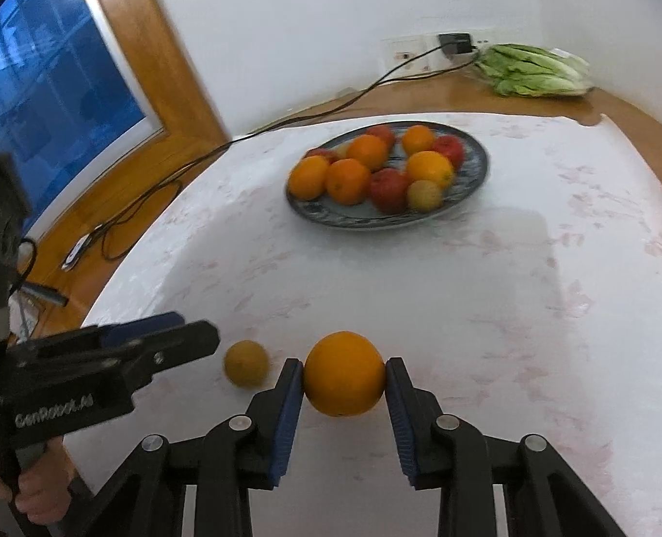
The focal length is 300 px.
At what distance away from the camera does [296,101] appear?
19.71 inches

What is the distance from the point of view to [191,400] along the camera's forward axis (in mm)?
162

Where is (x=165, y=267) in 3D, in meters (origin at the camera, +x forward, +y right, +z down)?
(0.276, -0.171, -0.004)

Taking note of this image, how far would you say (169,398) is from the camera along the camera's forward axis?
16.8cm

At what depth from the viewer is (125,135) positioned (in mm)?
515

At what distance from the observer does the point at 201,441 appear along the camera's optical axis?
2.80 inches

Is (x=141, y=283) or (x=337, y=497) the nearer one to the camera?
(x=337, y=497)

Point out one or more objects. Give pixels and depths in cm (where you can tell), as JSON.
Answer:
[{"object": "dark blue patterned oval plate", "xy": [479, 178], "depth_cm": 19.4}, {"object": "round orange fruit", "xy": [344, 380], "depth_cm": 10.1}, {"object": "white floral tablecloth", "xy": [515, 280], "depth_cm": 14.9}, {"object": "white wall socket", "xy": [411, 51], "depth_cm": 45.0}, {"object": "small yellowish round fruit", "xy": [246, 363], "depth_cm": 14.7}, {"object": "black cable", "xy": [297, 117]}]

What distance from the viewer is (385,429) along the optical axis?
12.1 cm

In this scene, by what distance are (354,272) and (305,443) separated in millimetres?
108

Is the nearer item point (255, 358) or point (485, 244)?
point (255, 358)

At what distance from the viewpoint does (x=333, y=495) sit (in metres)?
0.106

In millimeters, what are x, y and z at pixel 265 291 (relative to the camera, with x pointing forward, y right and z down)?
(205, -46, 16)

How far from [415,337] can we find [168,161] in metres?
0.562

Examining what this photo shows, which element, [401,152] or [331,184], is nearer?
[331,184]

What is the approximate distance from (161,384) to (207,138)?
0.470 meters

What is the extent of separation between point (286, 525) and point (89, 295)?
42.0 centimetres

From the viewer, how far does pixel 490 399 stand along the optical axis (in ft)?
0.371
